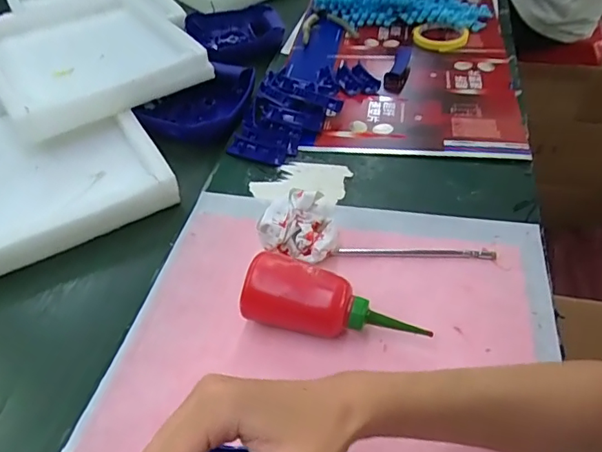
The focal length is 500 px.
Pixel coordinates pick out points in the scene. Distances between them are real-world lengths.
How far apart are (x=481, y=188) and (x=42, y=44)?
2.476 ft

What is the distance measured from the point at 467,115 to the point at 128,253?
504mm

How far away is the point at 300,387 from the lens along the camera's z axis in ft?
0.91

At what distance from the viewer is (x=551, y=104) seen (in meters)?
1.10

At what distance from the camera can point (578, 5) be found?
1407mm

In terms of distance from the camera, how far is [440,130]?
697mm

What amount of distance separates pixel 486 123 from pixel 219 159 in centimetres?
37.7

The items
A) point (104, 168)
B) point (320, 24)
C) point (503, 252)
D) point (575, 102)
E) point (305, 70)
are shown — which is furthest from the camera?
point (575, 102)

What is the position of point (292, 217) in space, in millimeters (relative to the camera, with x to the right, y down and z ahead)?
(-8, -9, 521)

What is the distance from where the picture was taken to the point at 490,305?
48.7cm

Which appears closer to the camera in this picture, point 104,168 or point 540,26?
point 104,168

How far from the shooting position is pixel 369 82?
78.7 centimetres

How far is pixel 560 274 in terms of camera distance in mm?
1250

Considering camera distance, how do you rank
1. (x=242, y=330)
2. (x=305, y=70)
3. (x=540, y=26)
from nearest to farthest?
(x=242, y=330) → (x=305, y=70) → (x=540, y=26)

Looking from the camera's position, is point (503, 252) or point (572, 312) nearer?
point (503, 252)

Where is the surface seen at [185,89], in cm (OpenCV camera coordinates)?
(-18.2, -21.5, 78.7)

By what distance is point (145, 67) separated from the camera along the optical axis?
777 mm

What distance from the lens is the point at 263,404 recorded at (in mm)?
257

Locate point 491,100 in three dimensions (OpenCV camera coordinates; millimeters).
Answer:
(287, -190, 756)

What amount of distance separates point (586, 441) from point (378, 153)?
42.6 centimetres

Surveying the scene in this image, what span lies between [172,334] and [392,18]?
733 millimetres

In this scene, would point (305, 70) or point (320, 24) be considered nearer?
point (305, 70)

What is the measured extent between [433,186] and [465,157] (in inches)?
3.09
